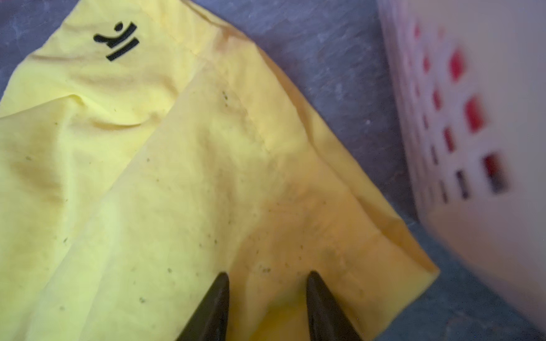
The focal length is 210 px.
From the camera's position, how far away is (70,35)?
155 millimetres

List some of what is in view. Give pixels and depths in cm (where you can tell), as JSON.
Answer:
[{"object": "yellow shorts", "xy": [163, 193], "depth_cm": 10.2}, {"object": "basket", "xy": [487, 225]}, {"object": "dark logo", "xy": [117, 41], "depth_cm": 14.6}]

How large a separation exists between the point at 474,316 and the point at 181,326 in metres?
0.127

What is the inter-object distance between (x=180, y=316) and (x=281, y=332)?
0.045m

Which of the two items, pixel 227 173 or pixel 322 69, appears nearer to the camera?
pixel 227 173

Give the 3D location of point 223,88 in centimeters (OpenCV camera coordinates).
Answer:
(-2.8, -4.4, 11.6)

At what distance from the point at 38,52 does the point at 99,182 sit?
0.126 meters

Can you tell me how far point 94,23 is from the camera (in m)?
0.155

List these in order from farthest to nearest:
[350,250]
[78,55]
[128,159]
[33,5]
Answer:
[33,5] → [78,55] → [128,159] → [350,250]

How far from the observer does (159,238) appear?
0.319 feet

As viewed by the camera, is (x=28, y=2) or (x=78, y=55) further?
(x=28, y=2)

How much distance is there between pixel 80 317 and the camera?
10.0 cm

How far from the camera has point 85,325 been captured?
94 mm

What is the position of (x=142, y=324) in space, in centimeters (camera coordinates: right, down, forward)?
(-5.8, 6.3, 9.1)

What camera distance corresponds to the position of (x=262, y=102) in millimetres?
114

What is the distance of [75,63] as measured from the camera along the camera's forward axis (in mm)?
141

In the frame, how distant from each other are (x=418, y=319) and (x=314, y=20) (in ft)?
0.550

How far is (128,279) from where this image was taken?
0.094 m
